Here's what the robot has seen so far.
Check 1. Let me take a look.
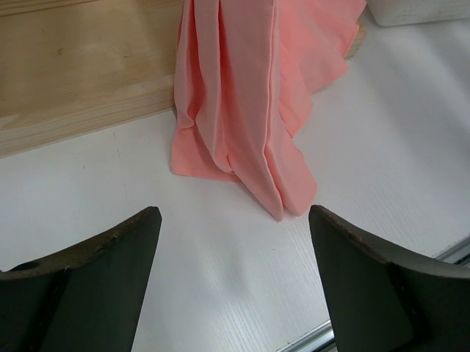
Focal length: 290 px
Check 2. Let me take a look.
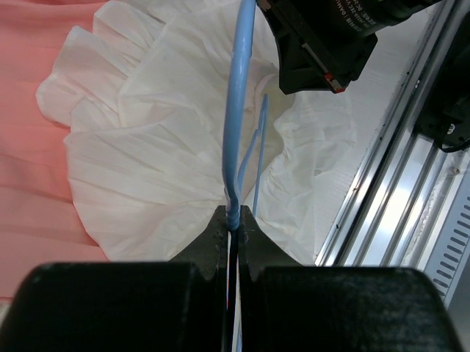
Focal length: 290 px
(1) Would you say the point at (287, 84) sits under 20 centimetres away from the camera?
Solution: no
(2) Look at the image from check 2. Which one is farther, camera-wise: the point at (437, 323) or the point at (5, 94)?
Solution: the point at (5, 94)
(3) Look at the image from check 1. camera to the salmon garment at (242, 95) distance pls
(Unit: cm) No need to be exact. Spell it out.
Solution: twenty-three centimetres
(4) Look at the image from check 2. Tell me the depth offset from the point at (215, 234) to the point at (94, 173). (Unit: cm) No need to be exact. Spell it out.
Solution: twenty-one centimetres
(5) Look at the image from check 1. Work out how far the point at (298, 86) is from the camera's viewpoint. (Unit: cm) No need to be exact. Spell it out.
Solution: thirty-six centimetres
